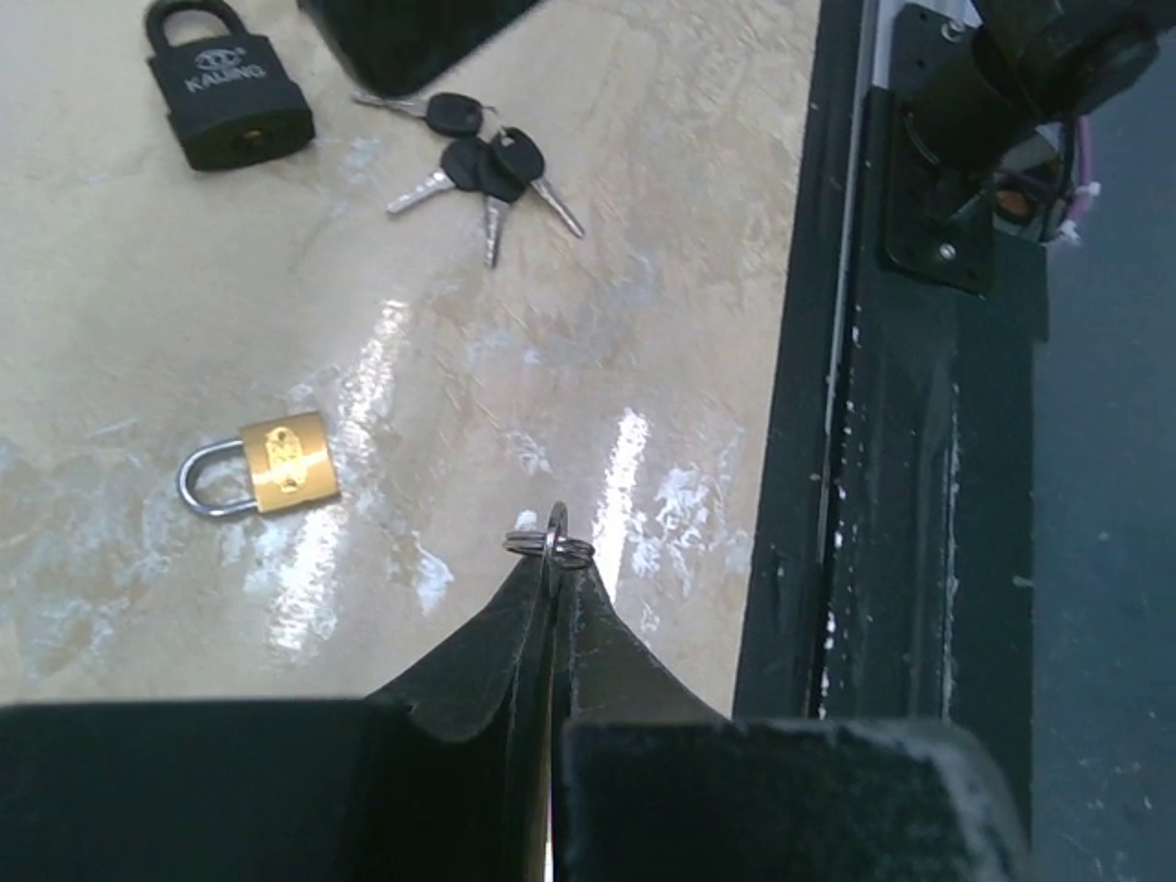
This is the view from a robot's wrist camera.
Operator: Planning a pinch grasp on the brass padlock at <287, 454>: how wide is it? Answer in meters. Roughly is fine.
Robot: It's about 0.03 meters across.
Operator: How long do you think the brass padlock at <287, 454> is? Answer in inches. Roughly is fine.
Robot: My estimate is 2 inches.
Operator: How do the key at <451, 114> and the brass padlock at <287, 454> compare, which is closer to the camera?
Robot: Closer: the brass padlock
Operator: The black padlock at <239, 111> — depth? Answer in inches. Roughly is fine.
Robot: About 12 inches.
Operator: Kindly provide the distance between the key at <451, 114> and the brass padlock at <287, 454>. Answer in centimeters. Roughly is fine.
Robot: 19 centimeters
